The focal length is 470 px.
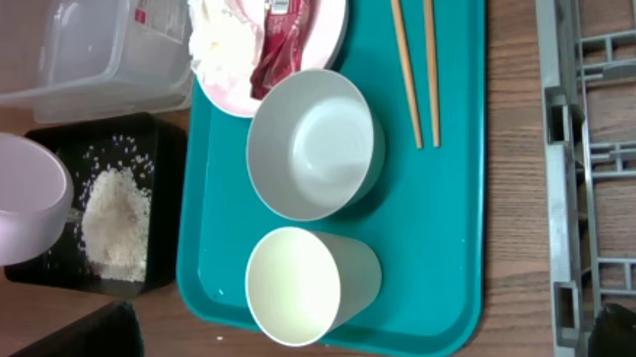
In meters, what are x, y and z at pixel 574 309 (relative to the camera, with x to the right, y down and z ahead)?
(0.120, 0.062, 0.213)

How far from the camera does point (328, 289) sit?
0.306 metres

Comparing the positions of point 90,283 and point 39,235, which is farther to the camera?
point 90,283

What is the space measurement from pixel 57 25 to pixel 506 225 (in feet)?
2.179

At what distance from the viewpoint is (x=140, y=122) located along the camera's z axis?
0.523 metres

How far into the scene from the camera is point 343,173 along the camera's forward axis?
39.7 centimetres

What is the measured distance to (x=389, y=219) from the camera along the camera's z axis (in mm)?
375

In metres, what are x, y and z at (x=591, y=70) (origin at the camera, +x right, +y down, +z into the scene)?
(0.179, -0.071, 0.289)

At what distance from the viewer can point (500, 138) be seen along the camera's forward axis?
1.088 ft

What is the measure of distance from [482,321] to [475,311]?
1.9 cm

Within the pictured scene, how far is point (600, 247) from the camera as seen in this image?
28.5 centimetres

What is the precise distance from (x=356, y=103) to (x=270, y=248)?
142 mm

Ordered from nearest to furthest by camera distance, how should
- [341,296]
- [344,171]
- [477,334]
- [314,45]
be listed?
[341,296] < [477,334] < [344,171] < [314,45]

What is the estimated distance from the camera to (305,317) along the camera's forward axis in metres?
0.315

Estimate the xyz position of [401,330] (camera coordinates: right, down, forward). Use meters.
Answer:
(0.065, 0.115, 0.360)

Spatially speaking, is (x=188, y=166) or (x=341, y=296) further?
(x=188, y=166)

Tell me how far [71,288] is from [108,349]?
0.557 meters

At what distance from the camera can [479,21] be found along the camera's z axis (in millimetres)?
334

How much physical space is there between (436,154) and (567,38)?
132 millimetres

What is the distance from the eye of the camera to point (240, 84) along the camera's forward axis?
1.542 ft

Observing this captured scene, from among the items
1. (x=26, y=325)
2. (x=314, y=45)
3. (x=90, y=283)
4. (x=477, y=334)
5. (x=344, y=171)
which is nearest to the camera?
(x=477, y=334)

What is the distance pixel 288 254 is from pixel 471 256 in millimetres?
129

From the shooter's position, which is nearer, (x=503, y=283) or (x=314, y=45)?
(x=503, y=283)
